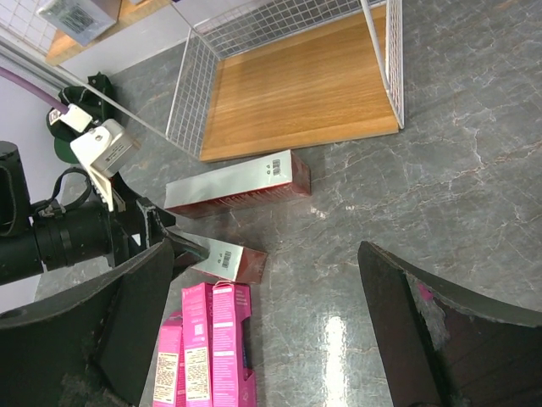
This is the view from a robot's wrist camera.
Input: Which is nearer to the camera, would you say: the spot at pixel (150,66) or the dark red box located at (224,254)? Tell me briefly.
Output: Going with the dark red box located at (224,254).
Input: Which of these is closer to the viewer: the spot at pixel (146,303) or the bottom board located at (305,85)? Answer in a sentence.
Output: Pretty sure it's the spot at pixel (146,303).
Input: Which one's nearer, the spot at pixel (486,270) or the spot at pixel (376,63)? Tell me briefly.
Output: Should be the spot at pixel (486,270).
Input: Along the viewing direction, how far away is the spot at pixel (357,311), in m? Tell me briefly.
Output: About 0.342 m from the camera.
